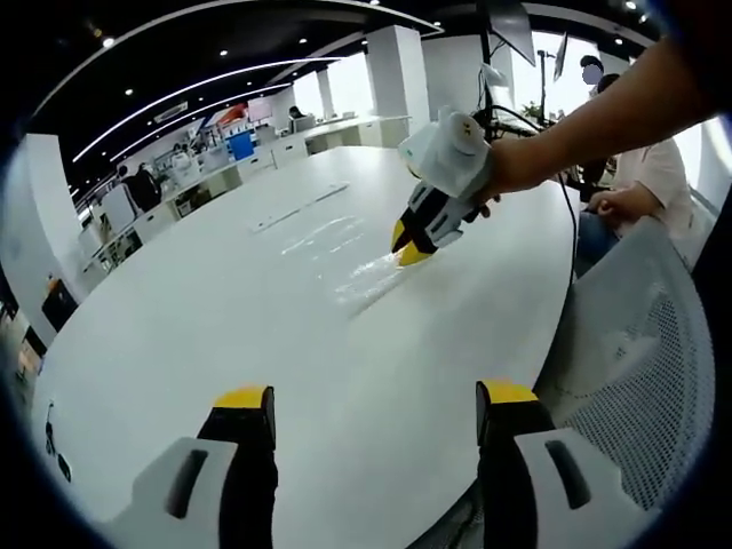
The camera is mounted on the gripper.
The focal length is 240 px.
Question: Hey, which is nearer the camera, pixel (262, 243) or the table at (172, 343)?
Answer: Going with the table at (172, 343).

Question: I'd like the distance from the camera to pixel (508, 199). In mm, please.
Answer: The depth is 495 millimetres.

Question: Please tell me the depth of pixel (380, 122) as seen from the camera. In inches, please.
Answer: Roughly 122.8 inches from the viewpoint.

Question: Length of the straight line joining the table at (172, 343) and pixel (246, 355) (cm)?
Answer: Estimated: 16.9 centimetres.

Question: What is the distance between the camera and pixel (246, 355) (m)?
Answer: Looks like 0.260 metres.

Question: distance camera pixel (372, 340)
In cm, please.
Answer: The depth is 26.0 centimetres.

